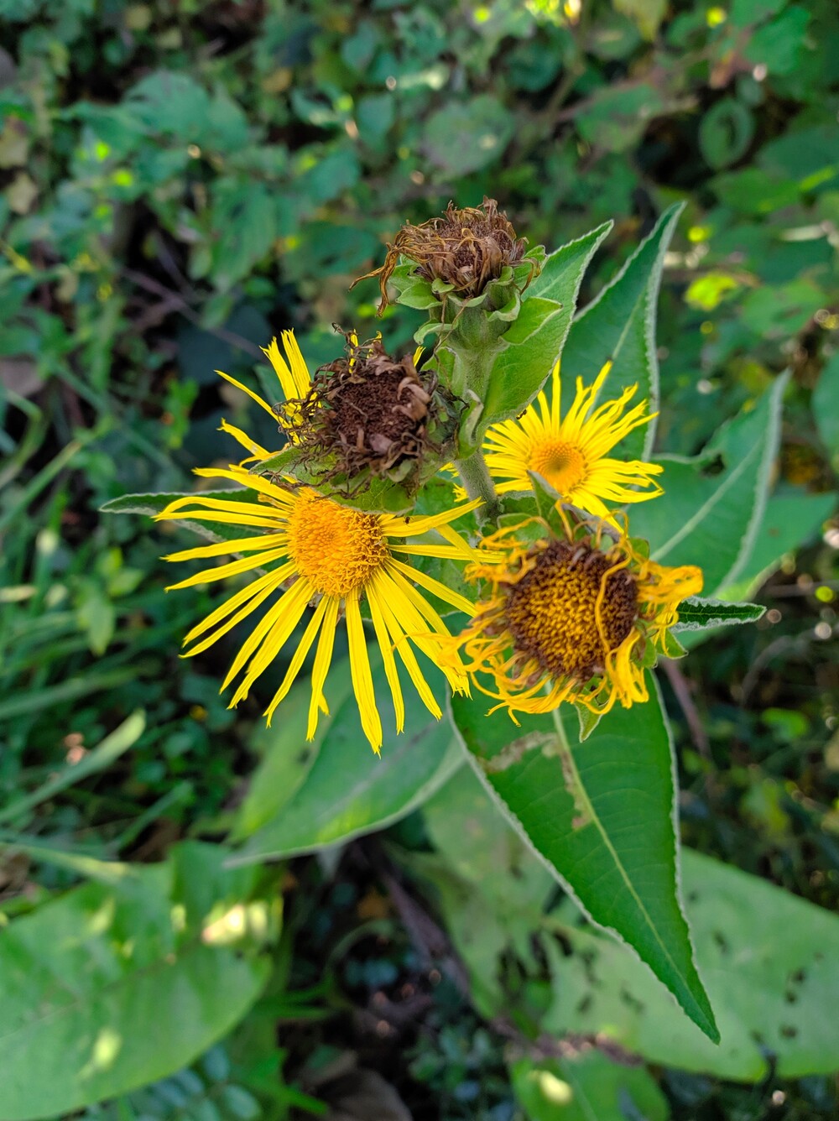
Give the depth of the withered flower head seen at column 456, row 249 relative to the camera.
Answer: 188 millimeters.
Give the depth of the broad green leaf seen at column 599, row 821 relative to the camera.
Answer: 217 millimeters.
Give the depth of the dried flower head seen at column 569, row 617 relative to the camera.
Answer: 199 millimeters.
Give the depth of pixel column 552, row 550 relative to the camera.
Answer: 203 millimeters.
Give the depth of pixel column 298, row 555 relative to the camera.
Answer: 231 millimeters.
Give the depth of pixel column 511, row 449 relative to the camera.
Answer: 239 millimeters.
